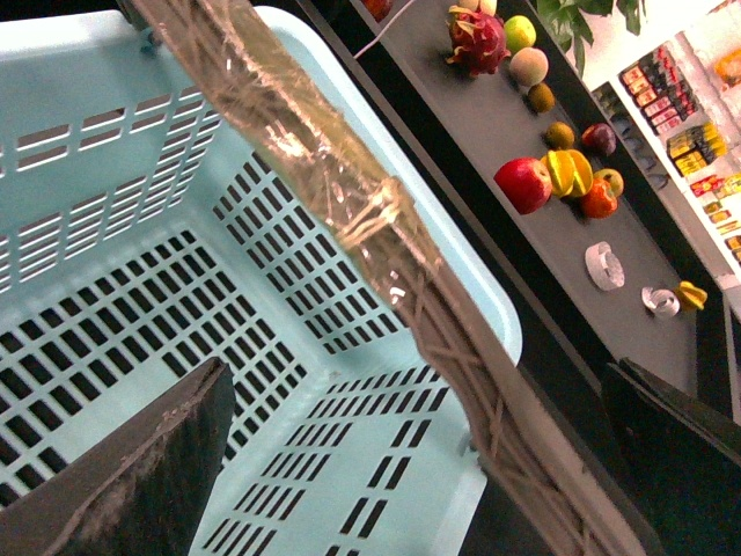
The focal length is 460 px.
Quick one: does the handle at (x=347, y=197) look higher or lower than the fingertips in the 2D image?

The handle at (x=347, y=197) is higher in the 2D image.

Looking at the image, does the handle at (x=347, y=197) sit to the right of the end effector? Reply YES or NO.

NO.

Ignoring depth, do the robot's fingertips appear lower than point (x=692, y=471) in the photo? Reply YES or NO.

NO.

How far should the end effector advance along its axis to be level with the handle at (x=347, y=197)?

The approach depth from the fingertips to the handle at (x=347, y=197) is about 1.0 centimeters.

